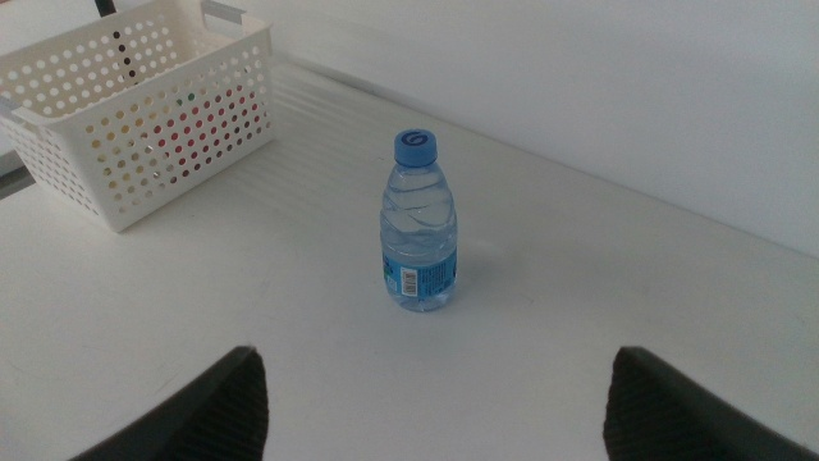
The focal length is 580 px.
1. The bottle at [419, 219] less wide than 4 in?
Yes
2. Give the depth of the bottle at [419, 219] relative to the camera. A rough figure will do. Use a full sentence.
The estimated depth of the bottle at [419, 219] from the camera is 44 cm.
